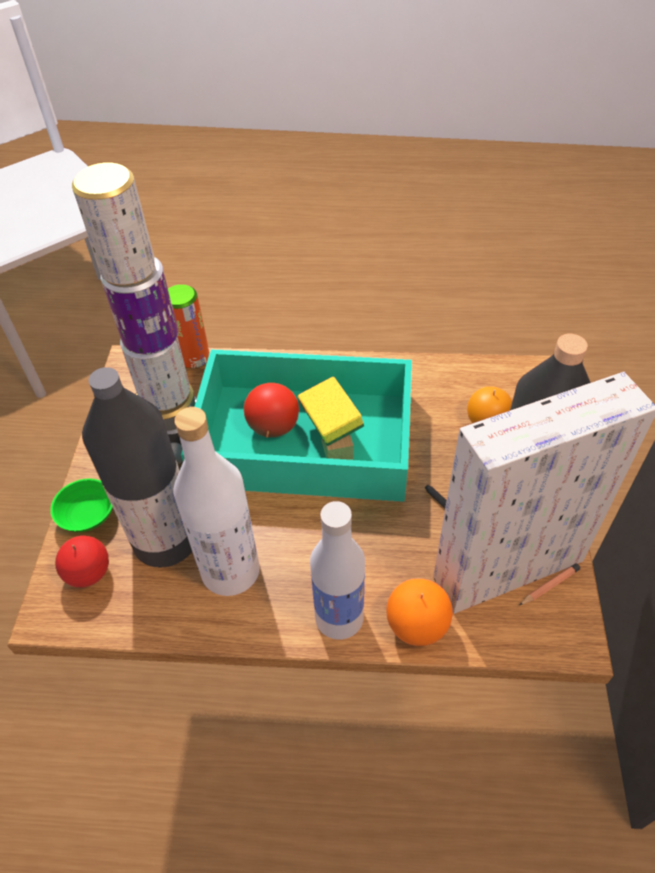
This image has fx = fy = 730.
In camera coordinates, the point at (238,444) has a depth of 1072 millimeters.
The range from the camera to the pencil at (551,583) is 912 millimeters.
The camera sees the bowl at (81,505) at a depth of 1010 millimeters.
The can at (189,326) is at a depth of 1104 millimeters.
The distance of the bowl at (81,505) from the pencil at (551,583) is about 632 millimeters.
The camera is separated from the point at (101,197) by 765 millimeters.
